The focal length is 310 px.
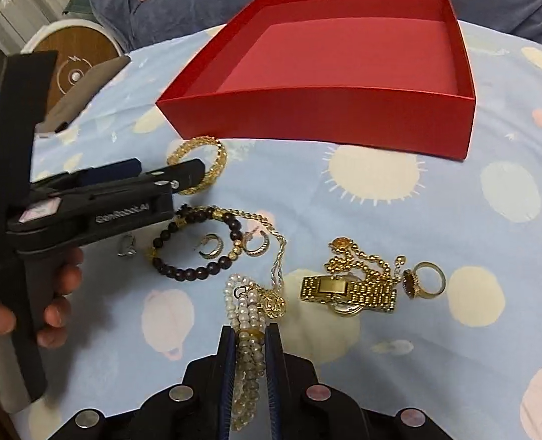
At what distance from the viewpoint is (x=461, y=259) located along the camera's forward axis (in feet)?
0.47

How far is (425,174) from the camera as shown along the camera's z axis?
178mm

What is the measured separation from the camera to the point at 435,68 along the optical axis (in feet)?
0.74

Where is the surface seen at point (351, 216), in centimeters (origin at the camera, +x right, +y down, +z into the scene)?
(4.7, -0.3, 17.9)

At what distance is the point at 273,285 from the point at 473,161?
0.508 ft

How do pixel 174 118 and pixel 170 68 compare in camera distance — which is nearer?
pixel 174 118

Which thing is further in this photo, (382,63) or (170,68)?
(170,68)

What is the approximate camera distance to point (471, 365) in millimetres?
114

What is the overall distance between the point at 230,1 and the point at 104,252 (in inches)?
34.79

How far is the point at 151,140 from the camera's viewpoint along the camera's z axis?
0.30 m

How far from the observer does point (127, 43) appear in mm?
1045

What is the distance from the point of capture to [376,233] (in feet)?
0.55

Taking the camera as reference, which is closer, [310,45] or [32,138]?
[32,138]

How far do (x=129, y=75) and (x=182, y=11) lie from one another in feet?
2.08

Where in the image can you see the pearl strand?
(250, 355)

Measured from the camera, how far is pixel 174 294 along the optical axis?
0.617 feet

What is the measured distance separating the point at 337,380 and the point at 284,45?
0.34 meters

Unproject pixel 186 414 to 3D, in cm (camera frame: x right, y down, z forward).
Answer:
(-2.2, 5.0, 6.7)
